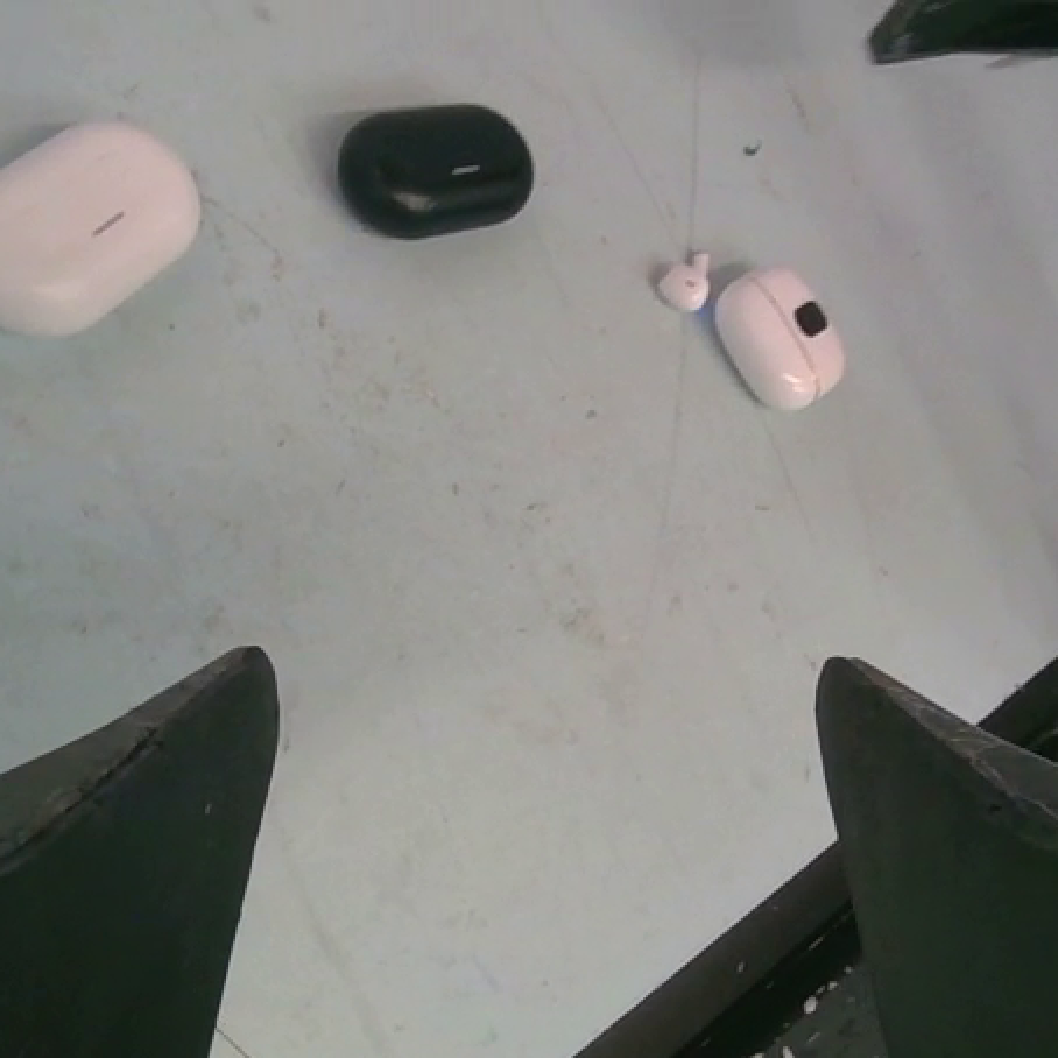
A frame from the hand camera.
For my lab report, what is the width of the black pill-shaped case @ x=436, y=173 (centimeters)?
4
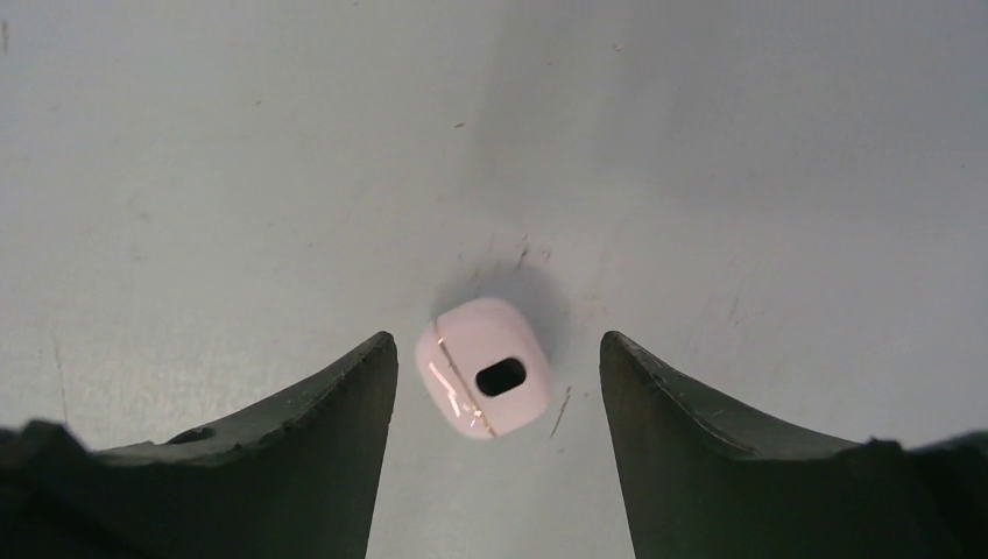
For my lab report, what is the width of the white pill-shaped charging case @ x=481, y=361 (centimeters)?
4
